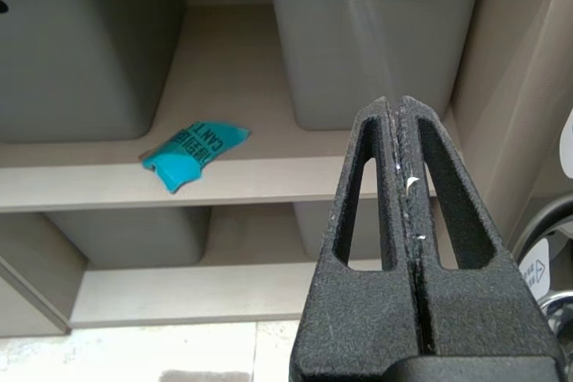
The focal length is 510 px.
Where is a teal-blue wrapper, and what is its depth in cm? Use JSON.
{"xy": [178, 160], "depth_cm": 71.2}
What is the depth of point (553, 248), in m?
0.444
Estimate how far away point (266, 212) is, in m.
1.135
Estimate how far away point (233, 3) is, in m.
0.971
